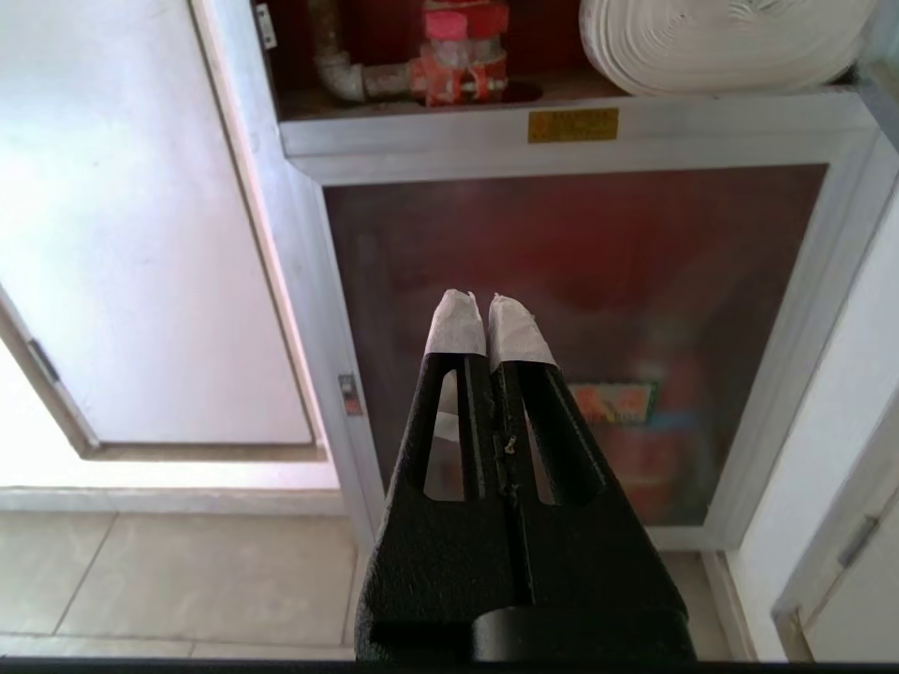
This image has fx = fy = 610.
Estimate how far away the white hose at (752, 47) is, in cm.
58.1
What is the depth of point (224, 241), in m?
1.005
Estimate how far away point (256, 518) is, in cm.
142.3
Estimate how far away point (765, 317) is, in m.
0.770
